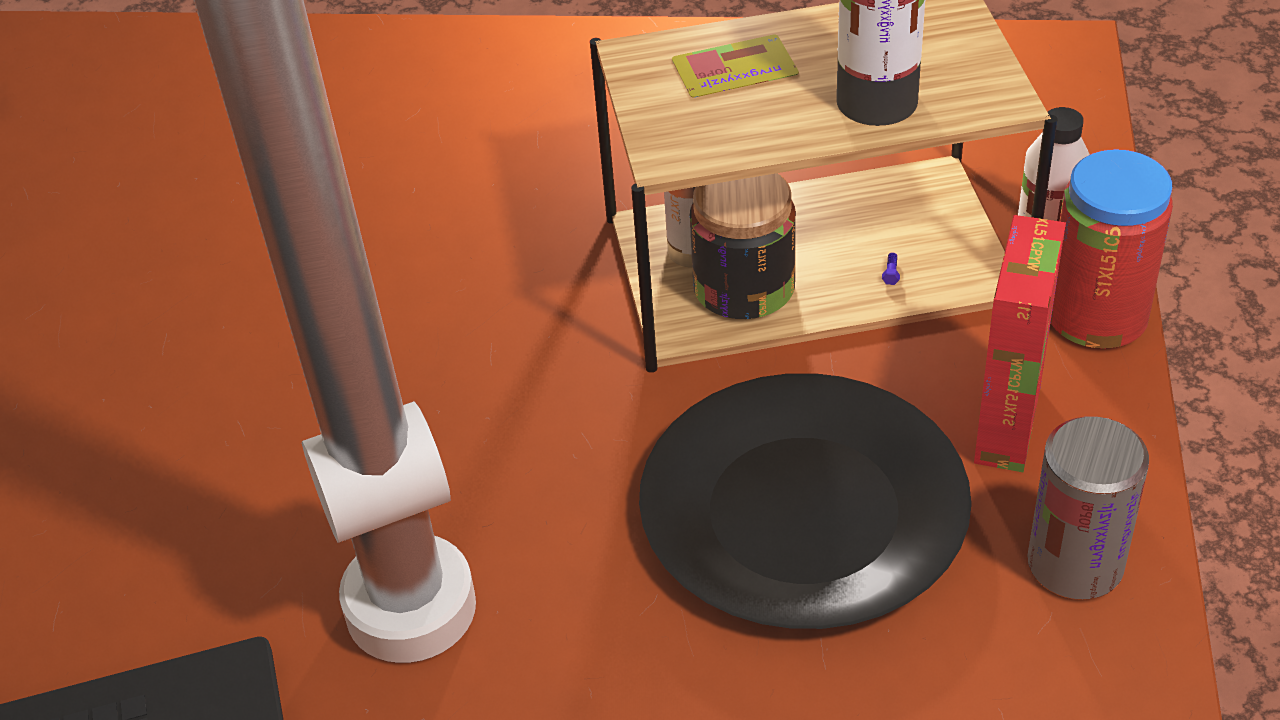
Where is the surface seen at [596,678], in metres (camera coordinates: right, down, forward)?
(-0.029, 0.215, 1.183)

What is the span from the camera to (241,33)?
875 millimetres

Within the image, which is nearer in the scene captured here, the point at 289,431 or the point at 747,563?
the point at 747,563

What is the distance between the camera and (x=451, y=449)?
133.4 centimetres

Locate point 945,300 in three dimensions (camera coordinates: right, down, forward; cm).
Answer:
(24.4, -4.8, 140.2)

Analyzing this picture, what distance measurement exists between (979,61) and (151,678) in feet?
2.45

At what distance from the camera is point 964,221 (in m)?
1.47

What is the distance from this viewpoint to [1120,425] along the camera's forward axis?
115.1cm

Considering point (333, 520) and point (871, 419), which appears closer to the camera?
point (333, 520)

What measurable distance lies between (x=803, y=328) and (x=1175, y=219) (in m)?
1.38

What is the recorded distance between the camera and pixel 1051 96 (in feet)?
5.21

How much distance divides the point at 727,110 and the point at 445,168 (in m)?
0.36

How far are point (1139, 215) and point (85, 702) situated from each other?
81.0 cm

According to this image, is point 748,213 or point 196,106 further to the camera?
point 196,106

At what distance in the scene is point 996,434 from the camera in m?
1.26

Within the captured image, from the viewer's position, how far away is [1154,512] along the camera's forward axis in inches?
49.33

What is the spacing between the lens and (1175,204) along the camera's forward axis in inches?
102.64
